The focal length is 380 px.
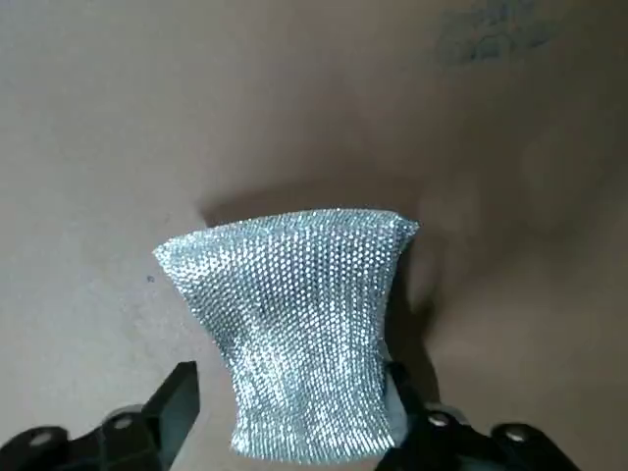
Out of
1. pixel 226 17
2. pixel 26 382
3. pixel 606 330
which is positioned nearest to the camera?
pixel 226 17

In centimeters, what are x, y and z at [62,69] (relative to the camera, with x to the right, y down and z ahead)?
(-9.2, -6.1, 13.6)

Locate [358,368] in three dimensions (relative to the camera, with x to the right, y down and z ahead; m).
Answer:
(0.016, 0.048, 0.139)

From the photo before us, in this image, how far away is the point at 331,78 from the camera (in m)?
0.133

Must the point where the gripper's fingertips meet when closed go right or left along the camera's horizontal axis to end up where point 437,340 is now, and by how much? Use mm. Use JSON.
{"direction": "right", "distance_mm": 60}

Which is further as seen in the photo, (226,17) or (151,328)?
(151,328)

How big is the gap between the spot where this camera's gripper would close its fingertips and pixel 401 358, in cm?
4.7

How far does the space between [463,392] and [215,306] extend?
11.6 cm

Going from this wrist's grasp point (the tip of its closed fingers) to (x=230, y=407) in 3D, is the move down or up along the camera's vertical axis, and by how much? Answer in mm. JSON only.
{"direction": "down", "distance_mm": 25}

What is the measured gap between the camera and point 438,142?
13.8cm

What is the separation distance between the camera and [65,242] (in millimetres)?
156

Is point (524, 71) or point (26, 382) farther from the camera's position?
point (26, 382)

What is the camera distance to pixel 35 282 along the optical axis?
0.532 feet

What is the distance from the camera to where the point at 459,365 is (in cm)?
16.4

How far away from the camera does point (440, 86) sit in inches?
5.23

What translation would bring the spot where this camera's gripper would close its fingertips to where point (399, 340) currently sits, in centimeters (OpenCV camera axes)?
(4.5, -1.1, 0.7)

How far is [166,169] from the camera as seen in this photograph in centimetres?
14.5

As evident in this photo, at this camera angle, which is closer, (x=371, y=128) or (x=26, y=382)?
(x=371, y=128)

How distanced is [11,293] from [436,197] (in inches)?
7.24

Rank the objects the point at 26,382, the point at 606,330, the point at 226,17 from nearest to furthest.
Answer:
the point at 226,17 → the point at 606,330 → the point at 26,382

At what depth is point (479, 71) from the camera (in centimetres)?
13.1

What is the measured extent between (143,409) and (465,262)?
0.124 m

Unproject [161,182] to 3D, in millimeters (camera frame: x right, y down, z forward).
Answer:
(-60, -21, 147)

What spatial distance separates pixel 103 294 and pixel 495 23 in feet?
0.601

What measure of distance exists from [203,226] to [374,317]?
0.247ft

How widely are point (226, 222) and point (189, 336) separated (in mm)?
55

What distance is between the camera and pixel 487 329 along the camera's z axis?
0.521ft
